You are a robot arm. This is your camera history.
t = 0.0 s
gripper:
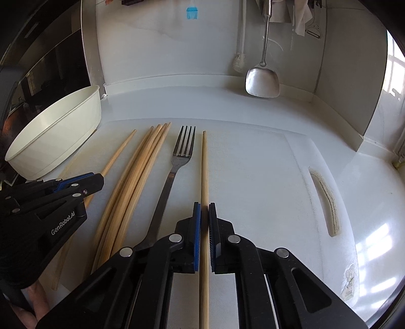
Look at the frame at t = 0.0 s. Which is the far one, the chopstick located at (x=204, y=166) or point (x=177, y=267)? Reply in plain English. That would be the chopstick located at (x=204, y=166).
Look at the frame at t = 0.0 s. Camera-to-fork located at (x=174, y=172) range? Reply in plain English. Looks like 164 mm.
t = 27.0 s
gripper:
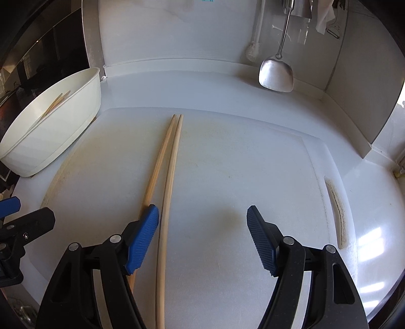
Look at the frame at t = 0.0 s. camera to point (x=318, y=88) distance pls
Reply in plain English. I'd say 362 mm.
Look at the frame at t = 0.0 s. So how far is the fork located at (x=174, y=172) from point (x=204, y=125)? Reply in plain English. ~107 mm
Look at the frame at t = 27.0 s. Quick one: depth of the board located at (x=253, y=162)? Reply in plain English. Roughly 166 mm from the viewpoint.
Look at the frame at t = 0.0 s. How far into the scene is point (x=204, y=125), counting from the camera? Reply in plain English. The depth is 235 mm.
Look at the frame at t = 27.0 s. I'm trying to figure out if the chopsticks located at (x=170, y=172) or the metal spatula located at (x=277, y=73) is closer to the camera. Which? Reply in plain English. The chopsticks are the nearer one.
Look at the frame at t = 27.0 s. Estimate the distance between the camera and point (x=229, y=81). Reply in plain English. Roughly 342 mm from the viewpoint.
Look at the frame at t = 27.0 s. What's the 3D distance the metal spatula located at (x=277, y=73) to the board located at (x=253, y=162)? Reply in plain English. About 288 mm apart.
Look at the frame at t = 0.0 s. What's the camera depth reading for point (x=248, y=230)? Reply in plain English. I'd say 121 mm.
